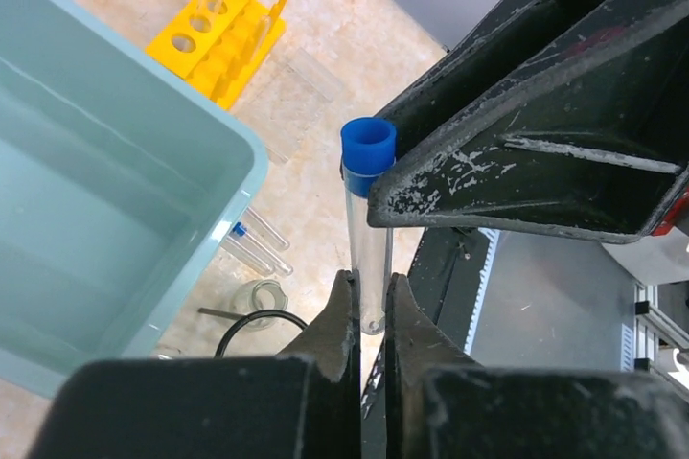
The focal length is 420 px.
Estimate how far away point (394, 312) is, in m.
0.103
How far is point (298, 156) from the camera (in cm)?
51.8
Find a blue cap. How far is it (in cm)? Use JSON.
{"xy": [367, 133], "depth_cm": 9.9}
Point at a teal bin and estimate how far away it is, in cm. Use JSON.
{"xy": [116, 170], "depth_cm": 39.4}
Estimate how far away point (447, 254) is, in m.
0.598
